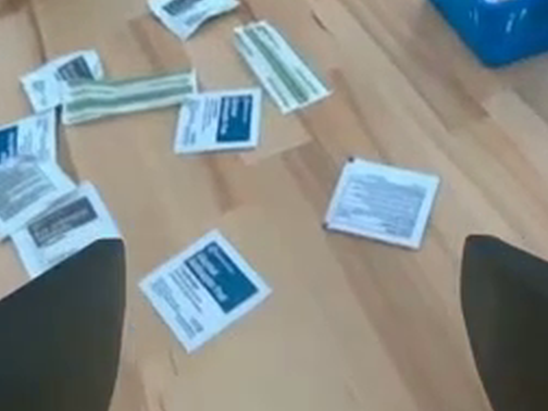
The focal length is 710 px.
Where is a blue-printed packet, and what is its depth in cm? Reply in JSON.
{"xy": [205, 290], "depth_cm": 34.8}
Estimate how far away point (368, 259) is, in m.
0.34
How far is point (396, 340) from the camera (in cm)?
31.3
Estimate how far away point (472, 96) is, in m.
0.41
